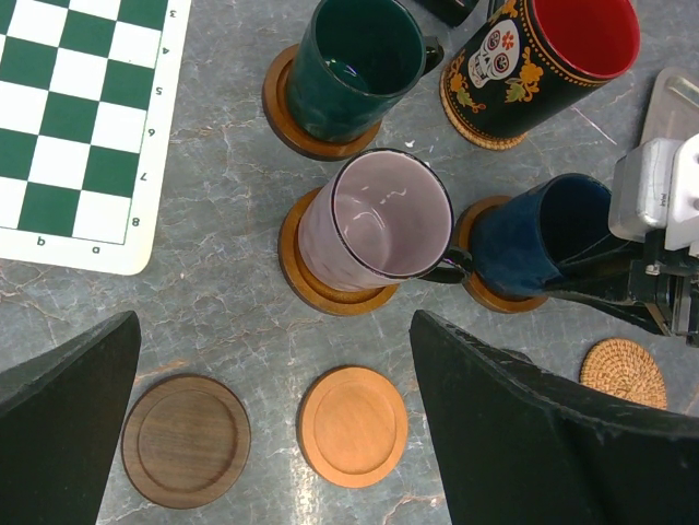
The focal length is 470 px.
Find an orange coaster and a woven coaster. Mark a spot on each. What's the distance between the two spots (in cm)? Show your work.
Orange coaster: at (352, 412), depth ≈ 36.6 cm
Woven coaster: at (622, 374), depth ≈ 44.3 cm
Gap across the image ≈ 26.7 cm
Depth gap = 44.3 - 36.6 = 7.7 cm
Straight-line distance = √(gap across the image² + depth gap²) = √(26.7² + 7.7²) = 27.8 cm
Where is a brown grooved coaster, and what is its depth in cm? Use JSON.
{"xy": [187, 427], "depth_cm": 33.2}
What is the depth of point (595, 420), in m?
0.067
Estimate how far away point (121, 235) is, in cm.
35.1
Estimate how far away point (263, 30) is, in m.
0.418
